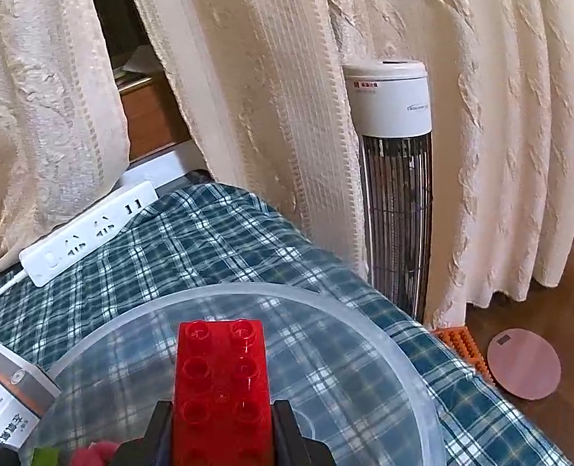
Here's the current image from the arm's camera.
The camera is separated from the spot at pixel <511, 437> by 127 mm.
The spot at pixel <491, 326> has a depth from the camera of 1036 mm.
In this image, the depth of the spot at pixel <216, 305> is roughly 223 mm.
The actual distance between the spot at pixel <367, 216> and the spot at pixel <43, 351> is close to 441 mm.
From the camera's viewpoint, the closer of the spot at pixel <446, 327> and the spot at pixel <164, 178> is the spot at pixel <164, 178>.
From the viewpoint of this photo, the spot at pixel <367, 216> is 520 mm away.
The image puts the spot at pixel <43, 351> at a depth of 241 mm.
